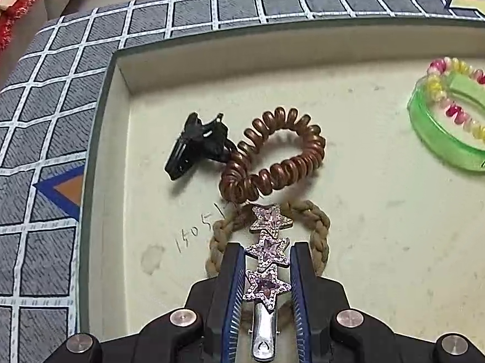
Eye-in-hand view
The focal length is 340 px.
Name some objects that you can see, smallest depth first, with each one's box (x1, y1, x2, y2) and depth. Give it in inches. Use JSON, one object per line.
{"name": "brown spiral hair tie", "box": [219, 107, 326, 204], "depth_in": 5.6}
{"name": "tan braided bracelet", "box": [206, 201, 331, 278], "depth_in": 5.8}
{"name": "black hair claw clip", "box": [164, 112, 236, 181], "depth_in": 6.1}

